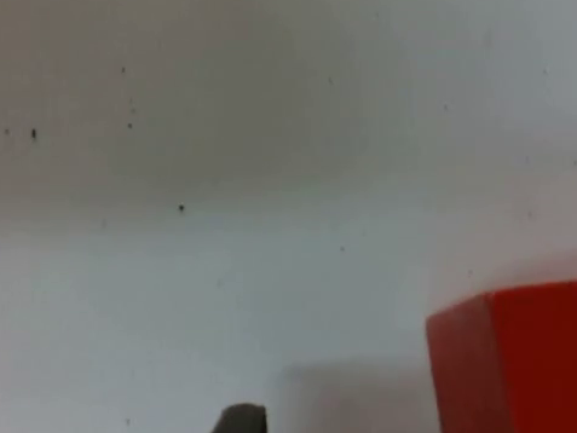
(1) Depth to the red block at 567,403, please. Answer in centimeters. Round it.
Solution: 9
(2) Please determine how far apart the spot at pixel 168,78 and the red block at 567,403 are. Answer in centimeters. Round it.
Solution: 10
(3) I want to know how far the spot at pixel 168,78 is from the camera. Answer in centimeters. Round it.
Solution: 16
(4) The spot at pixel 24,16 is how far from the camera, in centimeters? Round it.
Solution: 16
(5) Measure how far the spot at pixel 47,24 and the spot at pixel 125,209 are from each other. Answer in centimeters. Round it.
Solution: 4
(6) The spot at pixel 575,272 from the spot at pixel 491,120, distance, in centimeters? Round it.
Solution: 4
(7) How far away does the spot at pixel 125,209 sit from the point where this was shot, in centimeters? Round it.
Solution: 15
